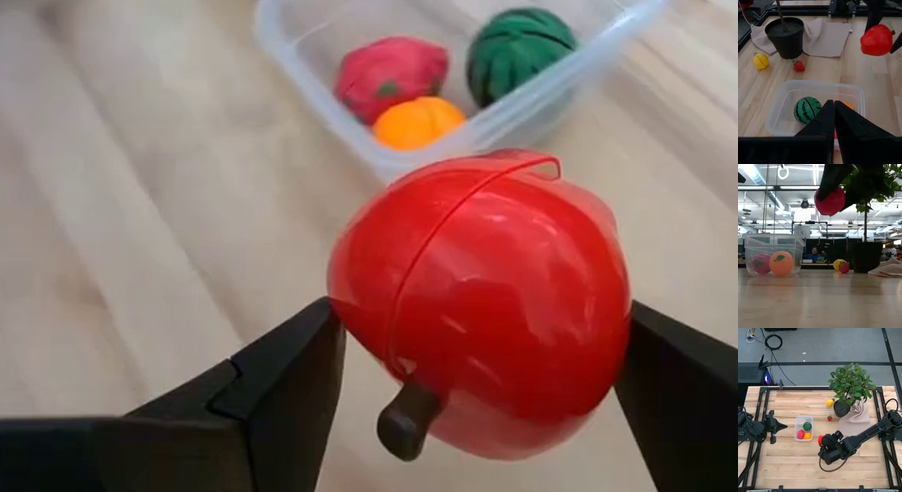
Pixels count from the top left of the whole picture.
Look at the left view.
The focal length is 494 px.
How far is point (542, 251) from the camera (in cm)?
7.8
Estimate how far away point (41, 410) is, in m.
0.233
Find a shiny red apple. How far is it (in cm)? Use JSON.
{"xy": [479, 302], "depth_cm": 7.6}
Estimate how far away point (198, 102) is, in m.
0.308
